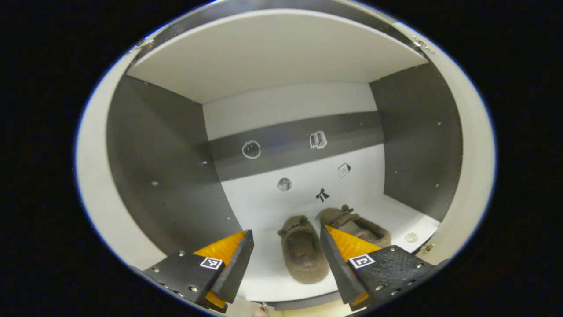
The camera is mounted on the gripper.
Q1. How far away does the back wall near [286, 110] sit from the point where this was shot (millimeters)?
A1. About 339 mm.

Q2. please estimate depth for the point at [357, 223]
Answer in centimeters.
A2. Estimated at 23.7 cm.

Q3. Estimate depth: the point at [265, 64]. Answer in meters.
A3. That's 0.204 m.

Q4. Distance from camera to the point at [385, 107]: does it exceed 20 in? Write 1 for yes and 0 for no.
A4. 0

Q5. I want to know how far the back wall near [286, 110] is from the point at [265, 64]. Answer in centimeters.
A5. About 15.2 cm, straight-line.

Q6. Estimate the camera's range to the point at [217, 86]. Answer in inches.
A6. I'd say 9.6 in.

